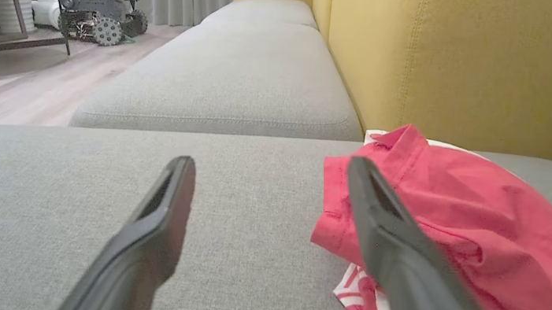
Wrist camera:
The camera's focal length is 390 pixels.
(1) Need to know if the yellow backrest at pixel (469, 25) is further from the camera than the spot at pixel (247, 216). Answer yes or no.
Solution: Yes
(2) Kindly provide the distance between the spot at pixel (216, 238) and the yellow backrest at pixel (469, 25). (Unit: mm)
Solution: ~474 mm
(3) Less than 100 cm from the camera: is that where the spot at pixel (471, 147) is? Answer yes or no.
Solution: Yes
